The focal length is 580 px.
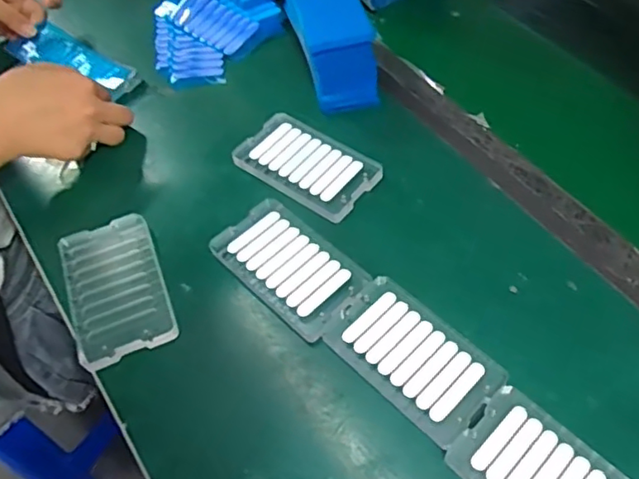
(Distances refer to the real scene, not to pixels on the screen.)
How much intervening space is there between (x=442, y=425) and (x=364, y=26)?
0.365m

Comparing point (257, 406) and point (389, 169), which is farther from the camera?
point (389, 169)

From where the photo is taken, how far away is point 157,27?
0.659m

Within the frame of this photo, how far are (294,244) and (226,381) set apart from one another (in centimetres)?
11.9

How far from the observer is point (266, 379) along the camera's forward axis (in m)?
0.414

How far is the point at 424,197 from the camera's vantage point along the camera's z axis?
1.617 feet

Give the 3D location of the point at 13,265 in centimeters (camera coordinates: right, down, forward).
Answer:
(-34.6, 3.1, 70.4)

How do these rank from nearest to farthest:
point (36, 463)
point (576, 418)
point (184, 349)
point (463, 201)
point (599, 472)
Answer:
point (599, 472) → point (576, 418) → point (184, 349) → point (463, 201) → point (36, 463)

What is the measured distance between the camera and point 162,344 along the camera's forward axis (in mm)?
439

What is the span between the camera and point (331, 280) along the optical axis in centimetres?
44.6

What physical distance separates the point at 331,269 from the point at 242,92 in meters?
0.255

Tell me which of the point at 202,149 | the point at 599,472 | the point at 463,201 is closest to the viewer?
the point at 599,472

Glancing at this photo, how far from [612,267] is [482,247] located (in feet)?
0.335

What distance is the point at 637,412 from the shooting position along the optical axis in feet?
1.210

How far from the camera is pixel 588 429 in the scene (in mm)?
367

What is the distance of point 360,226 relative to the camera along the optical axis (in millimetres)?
478

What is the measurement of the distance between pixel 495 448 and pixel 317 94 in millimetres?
366

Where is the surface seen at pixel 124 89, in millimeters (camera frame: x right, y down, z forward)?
(-193, -150, 611)

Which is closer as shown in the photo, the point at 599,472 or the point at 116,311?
the point at 599,472

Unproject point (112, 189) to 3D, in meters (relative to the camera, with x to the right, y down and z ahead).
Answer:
(-0.186, -0.045, 0.553)

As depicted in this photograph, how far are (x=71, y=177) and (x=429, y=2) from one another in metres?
0.514

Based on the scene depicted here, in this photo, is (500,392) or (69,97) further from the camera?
(69,97)

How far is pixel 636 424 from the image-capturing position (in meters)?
0.365
